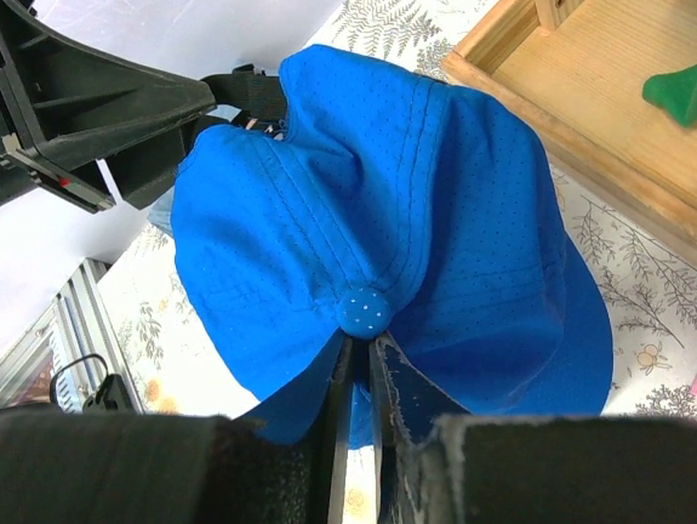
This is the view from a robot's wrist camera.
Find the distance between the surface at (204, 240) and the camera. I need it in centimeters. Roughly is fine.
Approximately 17 centimeters.
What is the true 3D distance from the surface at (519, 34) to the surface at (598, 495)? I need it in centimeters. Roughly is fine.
About 49 centimeters.
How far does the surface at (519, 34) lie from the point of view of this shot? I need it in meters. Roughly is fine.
Depth: 0.44 meters.
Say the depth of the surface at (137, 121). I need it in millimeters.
Estimated at 233 millimeters.
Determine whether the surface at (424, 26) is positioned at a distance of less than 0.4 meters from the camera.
no
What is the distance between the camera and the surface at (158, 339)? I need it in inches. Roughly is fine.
Close to 23 inches.
